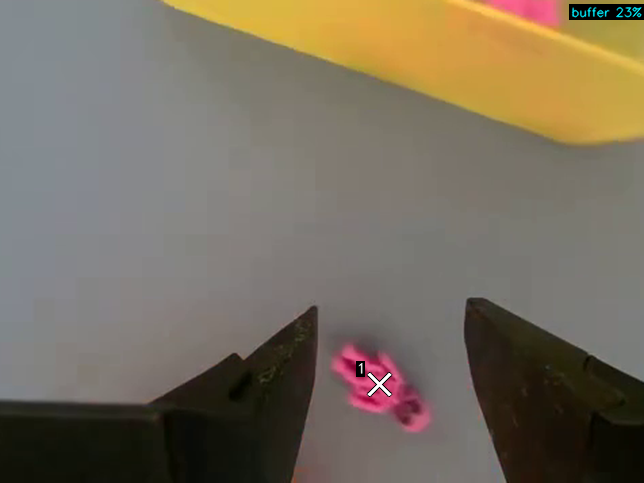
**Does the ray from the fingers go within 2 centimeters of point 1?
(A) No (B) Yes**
(A)

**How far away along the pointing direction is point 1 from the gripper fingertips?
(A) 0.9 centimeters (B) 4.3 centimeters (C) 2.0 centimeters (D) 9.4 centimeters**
(C)

